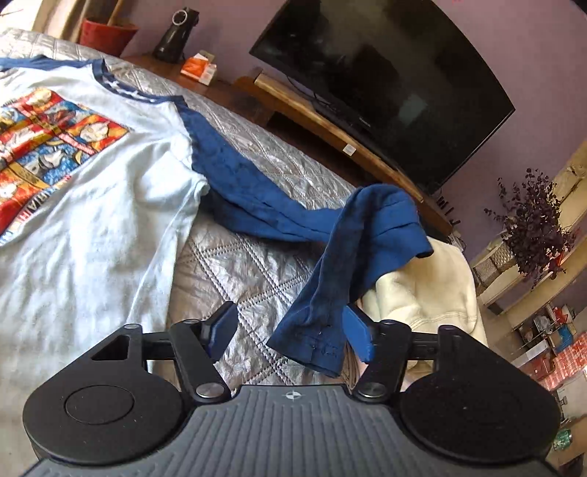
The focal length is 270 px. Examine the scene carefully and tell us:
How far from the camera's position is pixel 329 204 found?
16.03 inches

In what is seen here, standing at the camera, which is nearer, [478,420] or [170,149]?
[478,420]

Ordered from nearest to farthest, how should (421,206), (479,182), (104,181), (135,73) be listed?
(104,181), (135,73), (421,206), (479,182)

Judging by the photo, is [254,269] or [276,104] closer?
[254,269]

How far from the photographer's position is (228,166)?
0.900 ft

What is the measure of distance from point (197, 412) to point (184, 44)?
125.0 cm

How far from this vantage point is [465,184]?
150.1cm

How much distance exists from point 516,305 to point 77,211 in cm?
440.4

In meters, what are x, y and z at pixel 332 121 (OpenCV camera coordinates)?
(0.146, -0.470, 0.954)

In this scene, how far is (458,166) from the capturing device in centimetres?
117.8

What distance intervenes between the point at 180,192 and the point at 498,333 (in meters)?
3.289

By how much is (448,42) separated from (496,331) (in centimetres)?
282.7

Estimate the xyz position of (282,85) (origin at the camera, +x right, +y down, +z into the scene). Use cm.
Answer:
(-4.4, -62.0, 92.8)

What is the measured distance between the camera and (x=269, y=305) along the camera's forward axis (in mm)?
207

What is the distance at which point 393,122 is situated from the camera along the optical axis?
1.040 m

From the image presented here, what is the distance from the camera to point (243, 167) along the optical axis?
27.9 centimetres

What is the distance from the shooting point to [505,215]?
5.317 feet

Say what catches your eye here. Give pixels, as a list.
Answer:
- cuff (312, 341)
